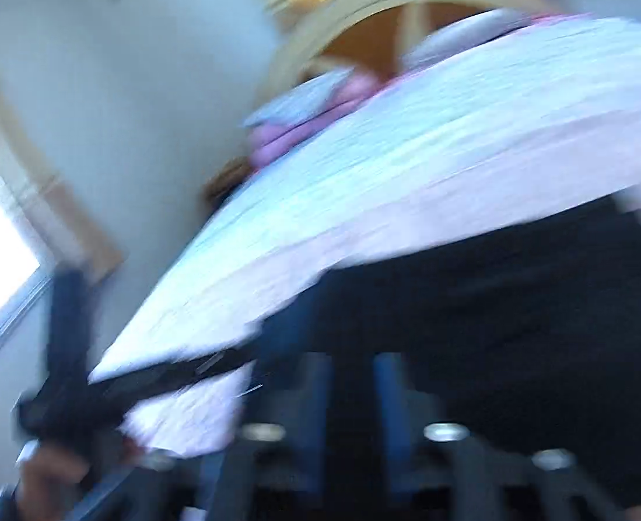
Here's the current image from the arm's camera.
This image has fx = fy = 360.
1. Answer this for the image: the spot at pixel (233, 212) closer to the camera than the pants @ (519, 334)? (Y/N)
N.
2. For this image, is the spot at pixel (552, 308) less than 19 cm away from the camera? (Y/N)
Y.
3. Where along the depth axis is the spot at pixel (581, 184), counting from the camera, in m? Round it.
0.21 m.
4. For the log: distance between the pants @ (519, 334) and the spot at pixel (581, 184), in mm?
150 mm.
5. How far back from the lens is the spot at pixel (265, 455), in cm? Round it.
7 cm.
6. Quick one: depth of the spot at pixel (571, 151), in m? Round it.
0.25 m.
